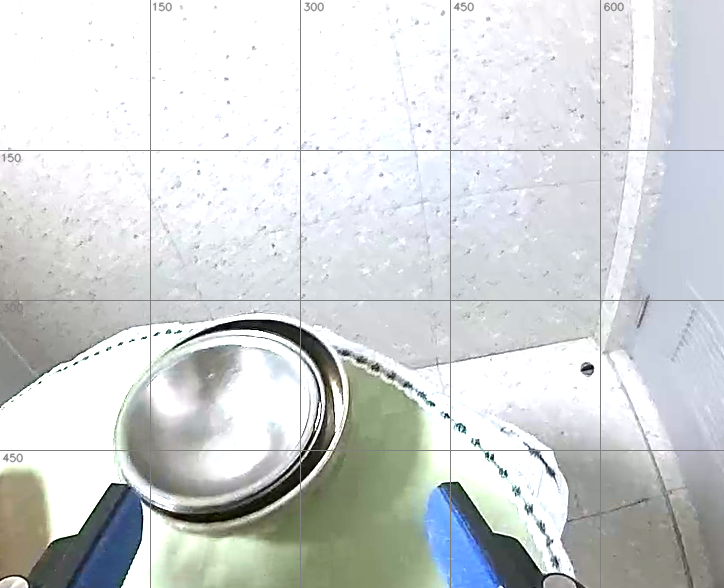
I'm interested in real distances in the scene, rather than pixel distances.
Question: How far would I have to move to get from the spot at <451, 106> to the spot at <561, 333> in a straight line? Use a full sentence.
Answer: Measured point to point, the spot at <451, 106> and the spot at <561, 333> are 86.5 cm apart.

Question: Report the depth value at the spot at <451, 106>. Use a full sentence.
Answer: The range from the camera to the spot at <451, 106> is 97.8 cm.

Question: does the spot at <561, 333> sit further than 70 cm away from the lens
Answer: Yes.

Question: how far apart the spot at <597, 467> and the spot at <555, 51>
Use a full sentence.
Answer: The spot at <597, 467> and the spot at <555, 51> sit about 104.7 cm from each other.

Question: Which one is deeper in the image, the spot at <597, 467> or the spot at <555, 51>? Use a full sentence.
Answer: Of the spot at <555, 51> and the spot at <597, 467>, the one sitting further away is the spot at <597, 467>.

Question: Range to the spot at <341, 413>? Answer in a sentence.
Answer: The distance between the camera and the spot at <341, 413> comes out to 25.4 cm.

